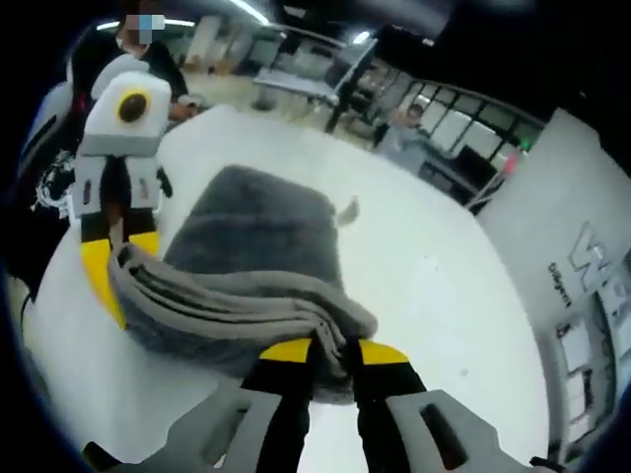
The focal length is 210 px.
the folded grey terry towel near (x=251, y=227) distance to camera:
22.2 cm
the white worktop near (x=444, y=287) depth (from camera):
35.8 cm
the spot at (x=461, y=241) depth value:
56.5 cm
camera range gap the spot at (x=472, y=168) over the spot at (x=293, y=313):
286.1 cm
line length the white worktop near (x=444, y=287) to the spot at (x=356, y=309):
31.7 cm
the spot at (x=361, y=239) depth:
33.8 cm
